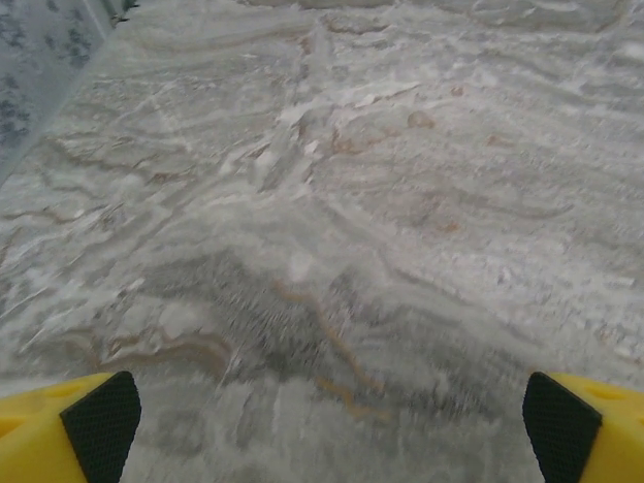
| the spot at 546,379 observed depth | 8.4 cm. |
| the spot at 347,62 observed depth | 26.6 cm. |
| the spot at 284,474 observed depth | 12.7 cm. |
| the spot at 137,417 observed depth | 9.3 cm. |
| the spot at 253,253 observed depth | 18.1 cm. |
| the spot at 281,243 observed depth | 18.3 cm. |
